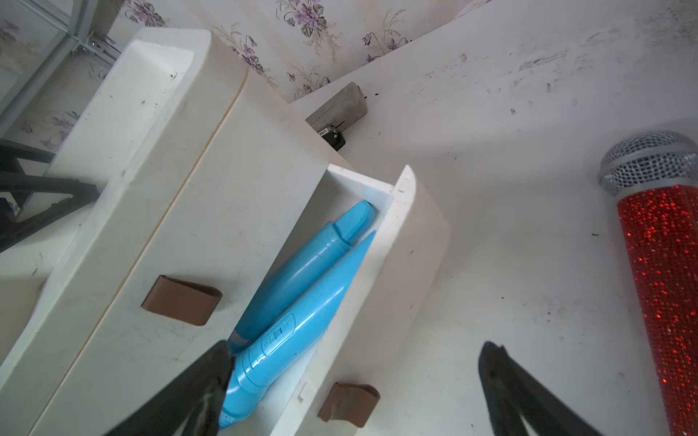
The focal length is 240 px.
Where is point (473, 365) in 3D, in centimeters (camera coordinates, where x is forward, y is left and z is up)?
(21.9, -10.9, -12.4)

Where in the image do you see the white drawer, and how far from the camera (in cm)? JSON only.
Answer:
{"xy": [411, 245], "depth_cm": 15.4}

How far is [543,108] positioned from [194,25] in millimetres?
724

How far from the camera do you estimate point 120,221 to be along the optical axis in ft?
0.403

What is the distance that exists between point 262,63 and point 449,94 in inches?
19.69

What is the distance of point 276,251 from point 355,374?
9.6 cm

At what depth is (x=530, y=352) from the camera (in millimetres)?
201

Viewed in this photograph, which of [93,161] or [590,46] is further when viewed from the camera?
[590,46]

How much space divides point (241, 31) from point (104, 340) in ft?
2.107

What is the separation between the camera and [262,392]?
211 mm

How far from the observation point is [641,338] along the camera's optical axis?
0.171m

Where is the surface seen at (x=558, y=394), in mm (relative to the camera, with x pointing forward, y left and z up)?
(183, -156, -125)

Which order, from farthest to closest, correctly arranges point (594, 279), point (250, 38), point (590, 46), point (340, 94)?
point (250, 38), point (340, 94), point (590, 46), point (594, 279)

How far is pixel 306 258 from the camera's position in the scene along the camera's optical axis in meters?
0.228

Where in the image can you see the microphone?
[665,272]

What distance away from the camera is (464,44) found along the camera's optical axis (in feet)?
1.222

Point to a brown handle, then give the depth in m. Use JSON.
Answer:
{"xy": [349, 404], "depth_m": 0.144}

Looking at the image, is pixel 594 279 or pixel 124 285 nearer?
pixel 124 285

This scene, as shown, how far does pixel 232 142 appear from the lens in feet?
0.466

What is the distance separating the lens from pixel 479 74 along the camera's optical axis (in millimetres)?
335
